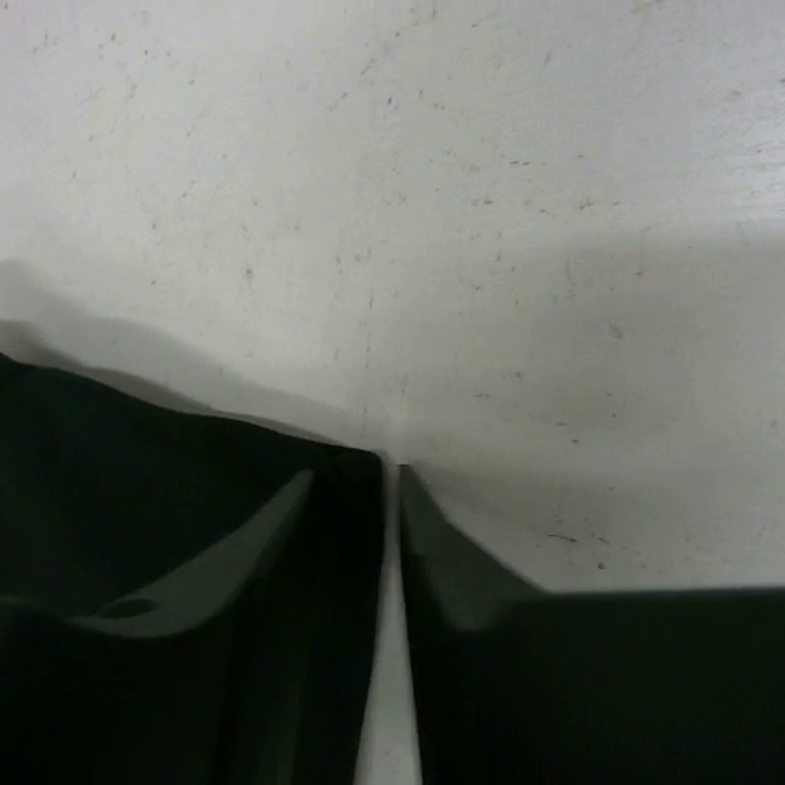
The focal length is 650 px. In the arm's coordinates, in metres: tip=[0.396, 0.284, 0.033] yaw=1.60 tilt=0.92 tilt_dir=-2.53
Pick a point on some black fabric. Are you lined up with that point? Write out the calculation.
Black fabric: at (64, 491)
Spot straight below the gripper: (365, 478)
Offset right in the image ≈ -0.106 m
Offset up in the image ≈ -0.016 m
Image right, in the arm's axes = (cos(yaw), sin(yaw)) = (cos(1.60), sin(1.60)) = (-0.029, 1.000)
Image up, in the arm's axes = (-sin(yaw), cos(yaw)) = (-1.000, -0.029)
Move = offset right × image right + offset up × image up = -0.106 × (-0.029, 1.000) + (-0.016) × (-1.000, -0.029) = (0.019, -0.106) m
New position = tip + move = (0.396, 0.284) + (0.019, -0.106) = (0.415, 0.178) m
Distance to move = √(0.019² + (-0.106)²) = 0.108 m
Lined up (within 0.02 m)? 0.108 ≥ 0.02, so no
